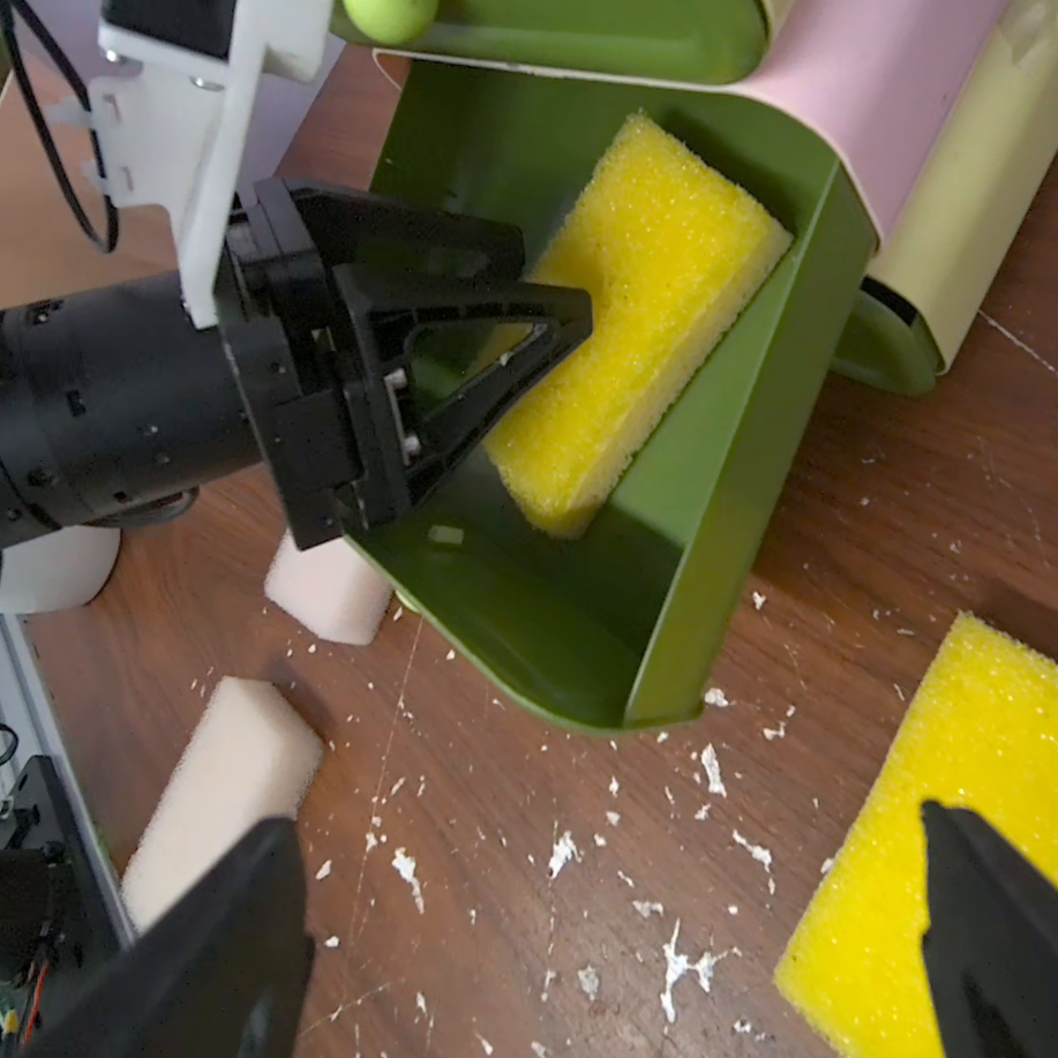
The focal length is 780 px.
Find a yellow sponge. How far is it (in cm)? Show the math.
Position in the image: (653, 286)
Opposite edges: (499, 472), (718, 172)
Size in pixels = sqrt((718 - 499)^2 + (472 - 172)^2) = 371 px
True size: about 11.8 cm
Depth = focal length * true size / size in pixels = 780 * 11.8 / 371 = 24.8 cm
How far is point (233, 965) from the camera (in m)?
0.074
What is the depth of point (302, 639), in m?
0.437
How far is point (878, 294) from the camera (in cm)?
21.8
